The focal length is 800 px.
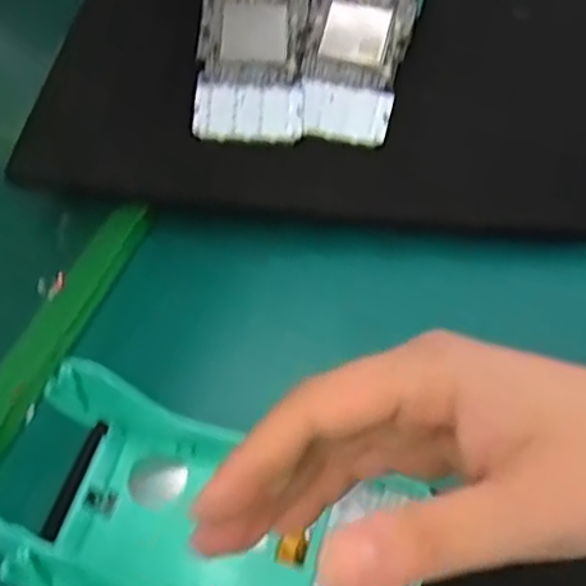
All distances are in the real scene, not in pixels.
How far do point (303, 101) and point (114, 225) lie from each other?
0.138 m

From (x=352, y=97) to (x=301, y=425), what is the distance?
0.963 feet

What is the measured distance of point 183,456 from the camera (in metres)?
0.370

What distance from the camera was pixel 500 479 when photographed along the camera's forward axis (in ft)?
0.748

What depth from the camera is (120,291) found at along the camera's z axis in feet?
1.545

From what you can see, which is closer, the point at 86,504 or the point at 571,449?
the point at 571,449

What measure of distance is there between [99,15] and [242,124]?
14.4cm

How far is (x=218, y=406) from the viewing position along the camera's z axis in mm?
492

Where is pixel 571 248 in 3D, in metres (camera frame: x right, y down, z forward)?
(0.156, -0.025, 0.445)

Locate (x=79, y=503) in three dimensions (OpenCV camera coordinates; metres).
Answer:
(-0.095, 0.094, 0.357)

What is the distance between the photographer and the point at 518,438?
23.3 cm

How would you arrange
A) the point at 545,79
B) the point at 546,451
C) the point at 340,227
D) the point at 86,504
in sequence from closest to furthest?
the point at 546,451, the point at 86,504, the point at 340,227, the point at 545,79

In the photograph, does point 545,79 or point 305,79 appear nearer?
point 305,79

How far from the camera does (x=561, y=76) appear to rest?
61.0 cm

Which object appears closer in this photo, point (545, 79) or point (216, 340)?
point (216, 340)

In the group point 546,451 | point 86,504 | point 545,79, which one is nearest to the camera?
point 546,451

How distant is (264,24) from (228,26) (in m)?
0.023

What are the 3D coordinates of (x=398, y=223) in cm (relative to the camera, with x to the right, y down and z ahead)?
(6.0, -3.9, 44.8)

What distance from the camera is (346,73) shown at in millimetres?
486

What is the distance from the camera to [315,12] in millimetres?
505

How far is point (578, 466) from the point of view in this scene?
234 millimetres

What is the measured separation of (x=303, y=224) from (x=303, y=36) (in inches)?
5.06

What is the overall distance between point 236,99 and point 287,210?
0.083 meters
